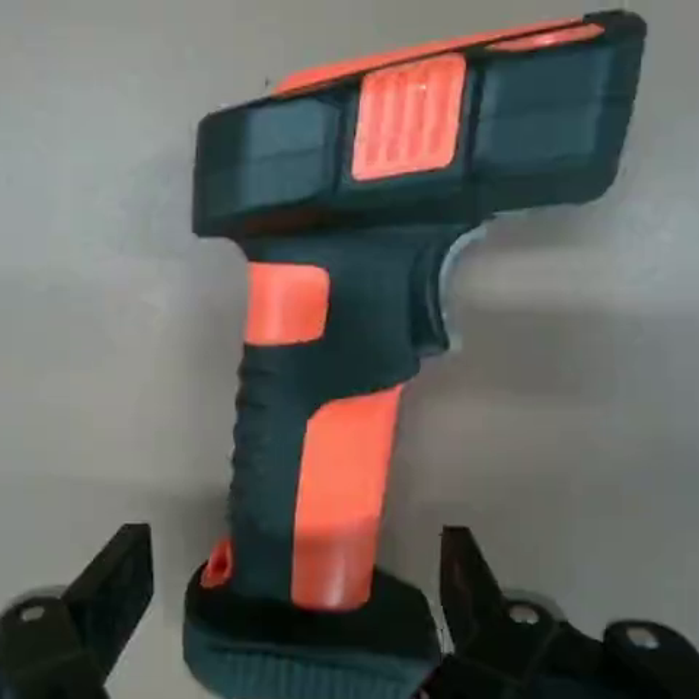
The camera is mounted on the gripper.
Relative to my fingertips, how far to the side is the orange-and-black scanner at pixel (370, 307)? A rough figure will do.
Right by 18 millimeters

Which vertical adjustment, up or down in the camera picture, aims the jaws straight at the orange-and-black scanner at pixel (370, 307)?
Up

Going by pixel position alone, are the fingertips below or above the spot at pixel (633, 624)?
Above

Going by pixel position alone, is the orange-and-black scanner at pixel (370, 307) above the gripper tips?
Yes

